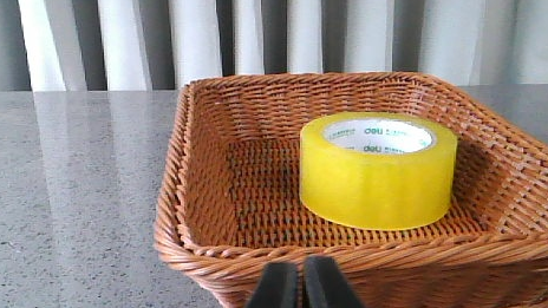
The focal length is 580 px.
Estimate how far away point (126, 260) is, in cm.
36.4
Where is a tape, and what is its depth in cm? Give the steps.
Location: (376, 171)
Edge pixels: (300, 171), (452, 171)
Size in the image = 452 − 300 = 152 px
Real size ≈ 10.4 cm
Distance from the camera = focal length × real size / size in the image = 580 × 10.4 / 152 = 39.7 cm
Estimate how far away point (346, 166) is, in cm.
37.2
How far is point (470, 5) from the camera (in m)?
0.738
